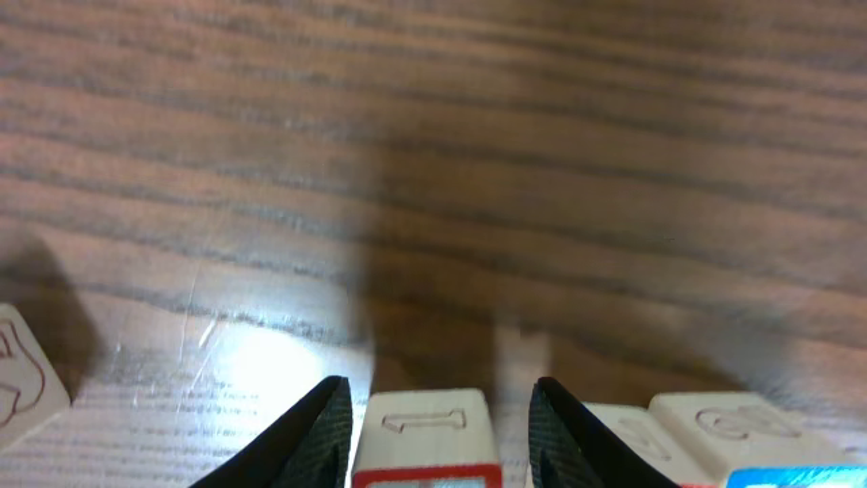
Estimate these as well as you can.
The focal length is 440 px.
### Gripper shoves the pale block at <630, 420> sideways, camera view: which way does it go, right or left?
A: left
B: right
B

### Ignoring the half of the frame that the pale block at <630, 420> is in, which half remains to look at, left or right?
A: left
B: right
A

